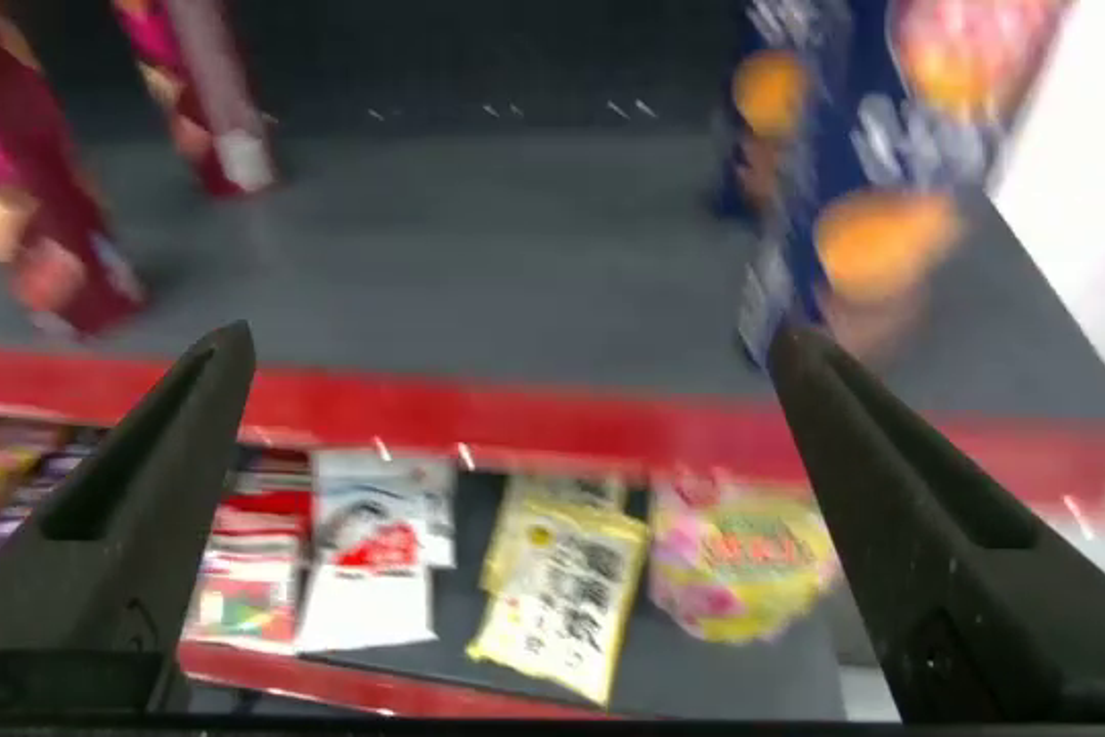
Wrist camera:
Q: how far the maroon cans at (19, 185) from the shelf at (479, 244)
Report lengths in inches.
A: Around 9.9 inches.
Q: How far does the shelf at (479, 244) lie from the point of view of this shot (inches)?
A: 17.0 inches from the camera.
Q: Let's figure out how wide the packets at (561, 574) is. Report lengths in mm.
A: 123 millimeters
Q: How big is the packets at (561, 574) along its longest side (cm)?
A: About 18.4 centimeters, I think.
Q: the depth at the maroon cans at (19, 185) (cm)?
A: Close to 32.4 centimeters.
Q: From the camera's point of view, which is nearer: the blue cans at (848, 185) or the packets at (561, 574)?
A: The blue cans is closest.
